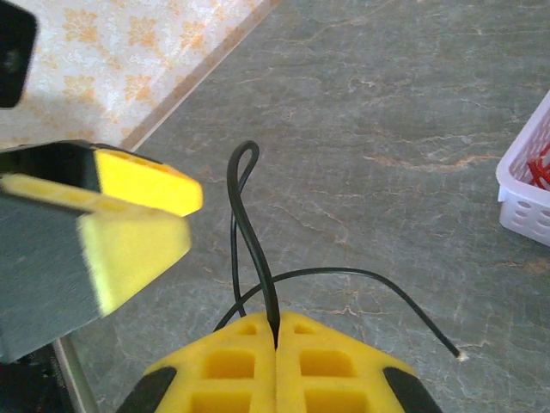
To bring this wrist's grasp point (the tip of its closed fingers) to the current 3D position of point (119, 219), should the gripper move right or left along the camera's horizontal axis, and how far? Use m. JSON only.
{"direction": "left", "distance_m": 0.052}

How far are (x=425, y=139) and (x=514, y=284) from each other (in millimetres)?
164

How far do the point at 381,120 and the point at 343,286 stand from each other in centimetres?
20.0

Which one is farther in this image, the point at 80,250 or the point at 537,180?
the point at 537,180

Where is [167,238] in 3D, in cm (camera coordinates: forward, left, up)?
(12.3, 4.1, -1.3)

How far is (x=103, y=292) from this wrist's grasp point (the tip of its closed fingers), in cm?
5.8

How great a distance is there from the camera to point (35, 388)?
36.3 cm

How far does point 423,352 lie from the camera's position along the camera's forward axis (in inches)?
10.25

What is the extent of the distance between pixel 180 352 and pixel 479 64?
0.438m

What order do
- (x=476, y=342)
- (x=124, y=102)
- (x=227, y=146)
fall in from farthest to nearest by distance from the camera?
(x=124, y=102), (x=227, y=146), (x=476, y=342)

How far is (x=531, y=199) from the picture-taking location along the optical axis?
0.683 ft

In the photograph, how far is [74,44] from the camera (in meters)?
0.516

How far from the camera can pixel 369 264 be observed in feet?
1.024

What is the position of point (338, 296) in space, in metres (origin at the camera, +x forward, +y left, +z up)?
(0.309, -0.055, -0.085)

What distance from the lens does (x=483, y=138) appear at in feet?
1.081

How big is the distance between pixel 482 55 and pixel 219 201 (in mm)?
354

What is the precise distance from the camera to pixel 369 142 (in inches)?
15.06

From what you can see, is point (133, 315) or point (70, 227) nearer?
point (70, 227)

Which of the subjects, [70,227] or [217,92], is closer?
[70,227]

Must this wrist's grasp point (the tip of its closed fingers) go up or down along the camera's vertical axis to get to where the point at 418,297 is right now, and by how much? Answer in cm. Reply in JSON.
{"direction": "down", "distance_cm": 4.4}

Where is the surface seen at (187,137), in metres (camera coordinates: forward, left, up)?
(0.526, 0.142, 0.104)

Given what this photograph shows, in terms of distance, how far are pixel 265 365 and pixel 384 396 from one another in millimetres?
22

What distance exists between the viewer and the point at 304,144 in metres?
0.420

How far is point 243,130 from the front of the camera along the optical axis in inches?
18.87

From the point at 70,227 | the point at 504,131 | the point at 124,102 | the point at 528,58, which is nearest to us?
the point at 70,227

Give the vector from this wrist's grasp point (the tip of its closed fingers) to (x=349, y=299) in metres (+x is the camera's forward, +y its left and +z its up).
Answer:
(0.210, -0.064, -0.052)

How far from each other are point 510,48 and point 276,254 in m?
0.345
